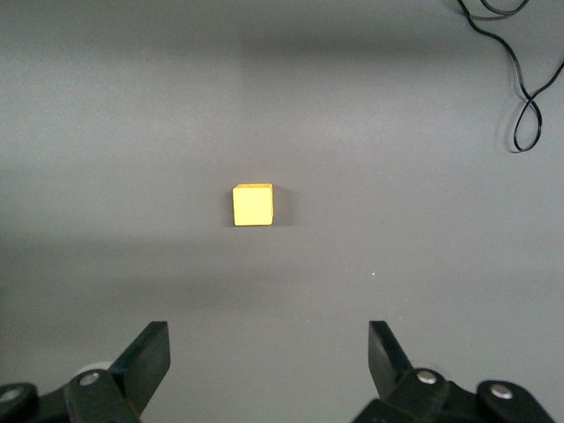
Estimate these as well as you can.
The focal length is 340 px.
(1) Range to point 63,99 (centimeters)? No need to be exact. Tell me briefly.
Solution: About 48 centimetres from the camera.
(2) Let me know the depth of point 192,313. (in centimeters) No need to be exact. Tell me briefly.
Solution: 54 centimetres or so.
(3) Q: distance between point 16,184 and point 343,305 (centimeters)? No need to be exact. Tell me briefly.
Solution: Best guess: 52 centimetres.
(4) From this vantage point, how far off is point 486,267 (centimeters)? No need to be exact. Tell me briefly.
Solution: Somewhere near 52 centimetres.
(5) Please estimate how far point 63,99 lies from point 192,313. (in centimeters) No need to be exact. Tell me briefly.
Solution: Around 36 centimetres, point to point.
